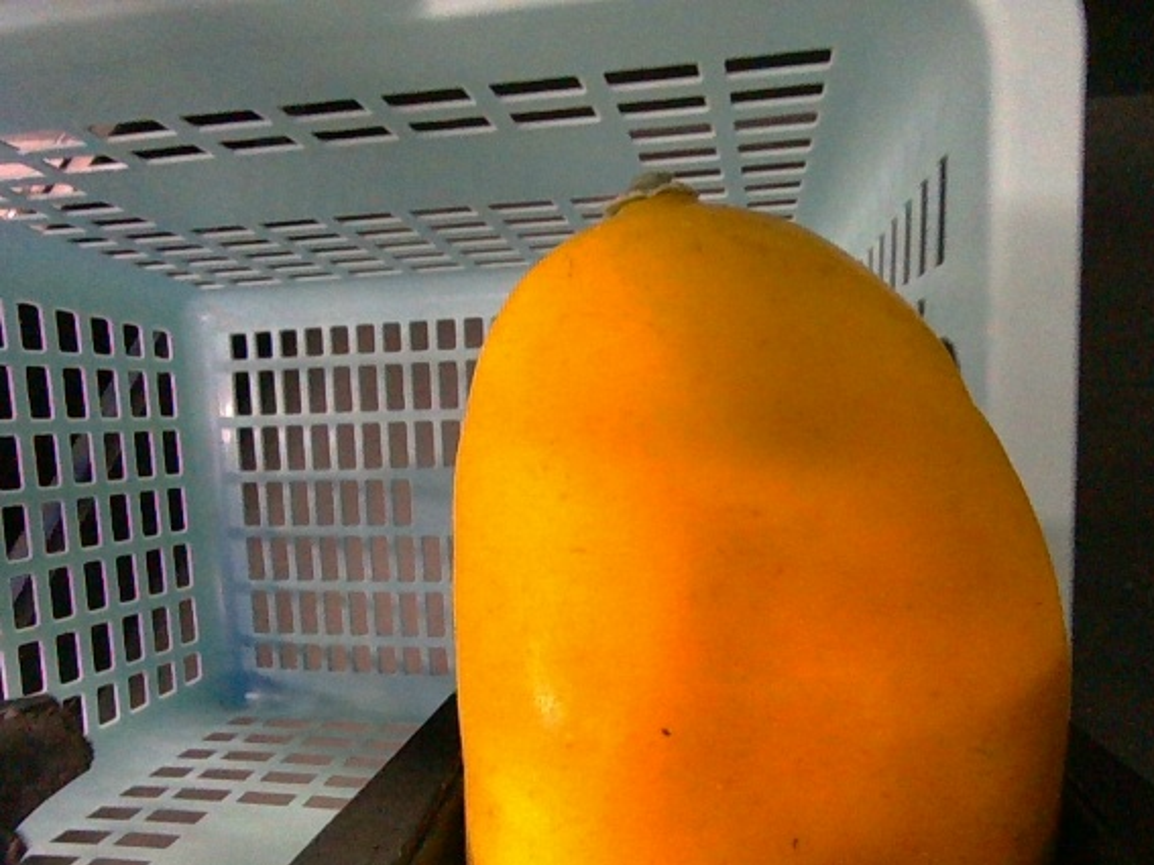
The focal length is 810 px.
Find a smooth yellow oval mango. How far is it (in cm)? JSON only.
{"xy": [762, 642], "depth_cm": 6.1}
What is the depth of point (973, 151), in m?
0.14
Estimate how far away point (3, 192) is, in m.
0.24
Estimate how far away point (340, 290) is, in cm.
35.5
